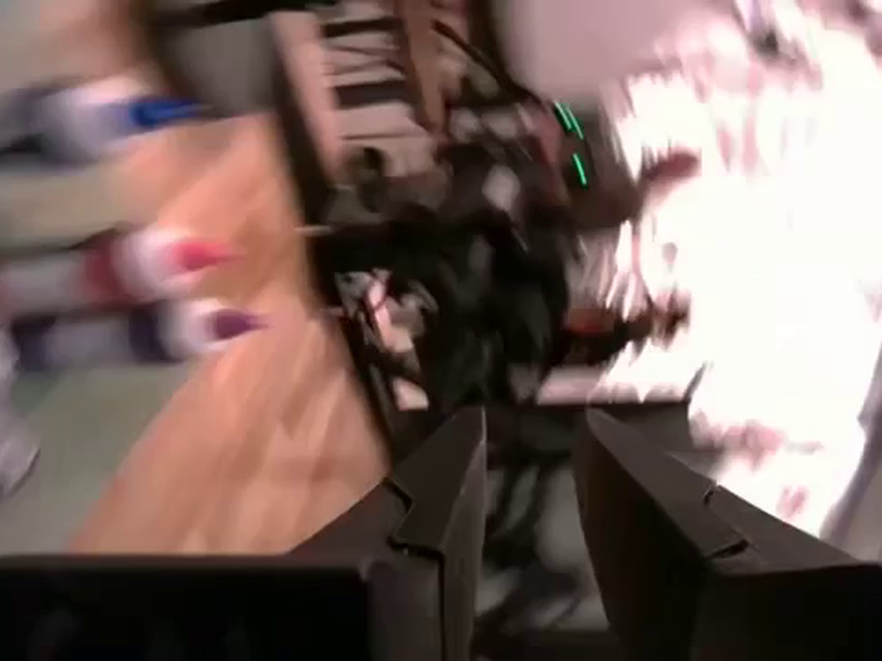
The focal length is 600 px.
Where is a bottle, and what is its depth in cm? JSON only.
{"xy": [169, 331], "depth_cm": 27.0}
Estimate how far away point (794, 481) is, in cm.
256.5
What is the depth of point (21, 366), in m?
0.279
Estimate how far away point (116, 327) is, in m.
0.276
